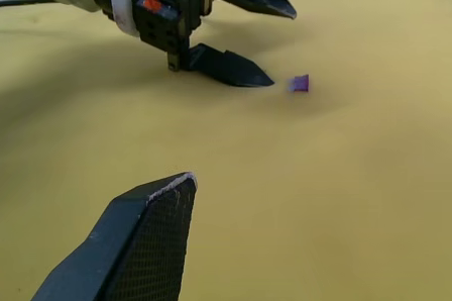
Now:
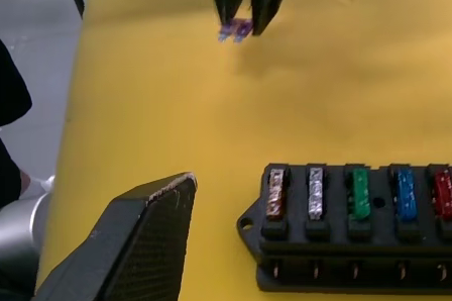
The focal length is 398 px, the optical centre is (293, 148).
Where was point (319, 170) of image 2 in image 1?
out of view
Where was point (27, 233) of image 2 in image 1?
out of view
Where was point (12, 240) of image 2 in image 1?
out of view
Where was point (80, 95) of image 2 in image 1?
out of view
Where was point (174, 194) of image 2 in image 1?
on the gripper
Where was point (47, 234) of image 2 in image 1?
out of view
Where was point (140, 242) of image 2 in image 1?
on the gripper
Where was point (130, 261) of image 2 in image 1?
on the gripper
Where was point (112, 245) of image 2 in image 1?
on the gripper
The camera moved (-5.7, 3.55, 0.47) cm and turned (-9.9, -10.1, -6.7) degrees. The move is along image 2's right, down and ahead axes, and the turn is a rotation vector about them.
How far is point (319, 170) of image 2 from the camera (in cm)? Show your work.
Match in image 1: out of view, so can't triangulate
Estimated depth ~ 15.5 cm
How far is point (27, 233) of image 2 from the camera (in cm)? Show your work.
Match in image 1: out of view, so can't triangulate
Estimated depth ~ 31.0 cm
